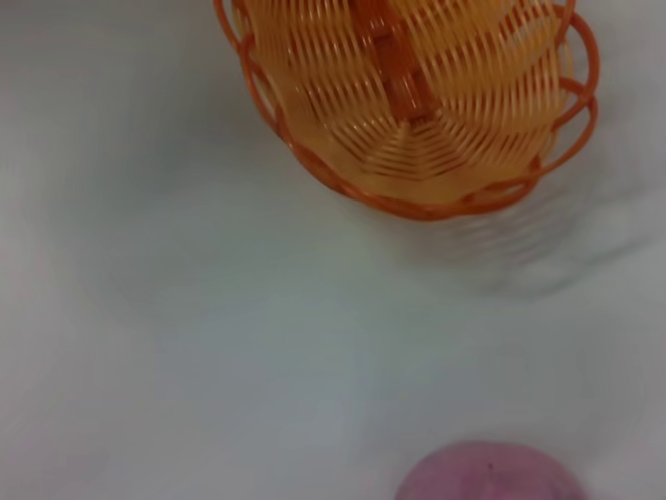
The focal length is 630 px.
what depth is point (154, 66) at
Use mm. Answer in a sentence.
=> It's about 267 mm away.
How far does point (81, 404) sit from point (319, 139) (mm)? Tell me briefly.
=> Somewhere around 128 mm.
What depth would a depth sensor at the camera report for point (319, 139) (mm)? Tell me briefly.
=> Roughly 240 mm.
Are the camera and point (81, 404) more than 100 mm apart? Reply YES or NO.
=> YES
